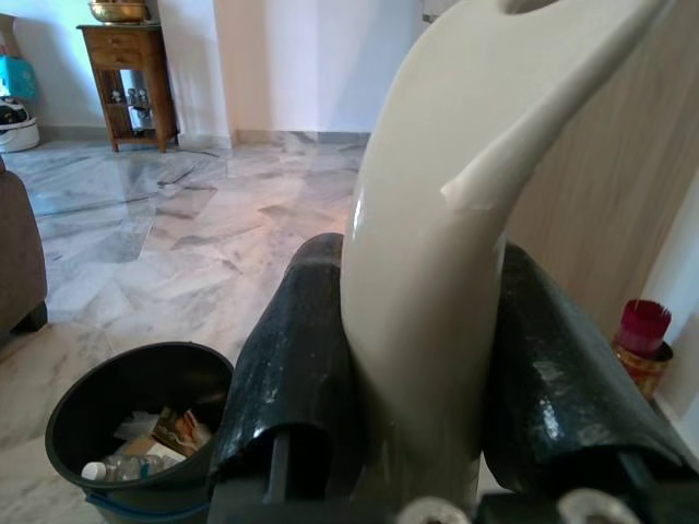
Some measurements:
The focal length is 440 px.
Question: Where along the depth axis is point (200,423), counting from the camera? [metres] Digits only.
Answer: 0.860

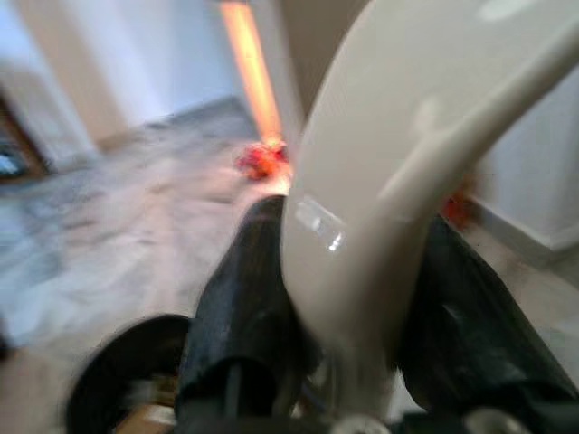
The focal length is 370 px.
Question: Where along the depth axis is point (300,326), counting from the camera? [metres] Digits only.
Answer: 0.062

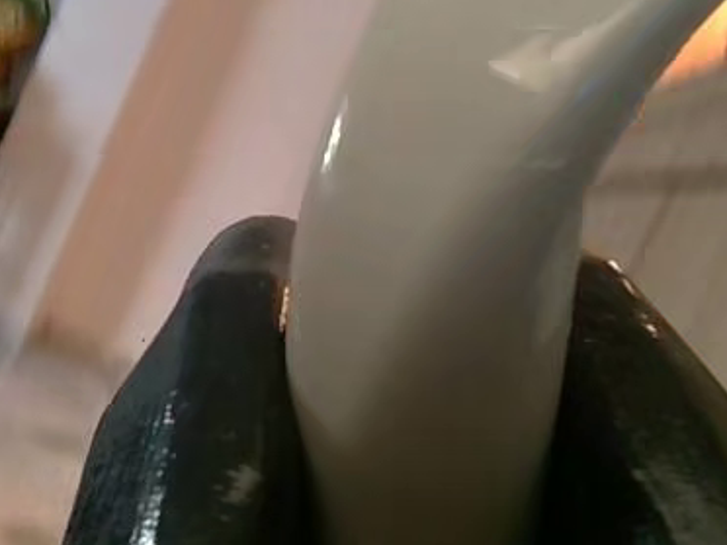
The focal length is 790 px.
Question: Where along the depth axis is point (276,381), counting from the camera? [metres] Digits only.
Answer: 0.062

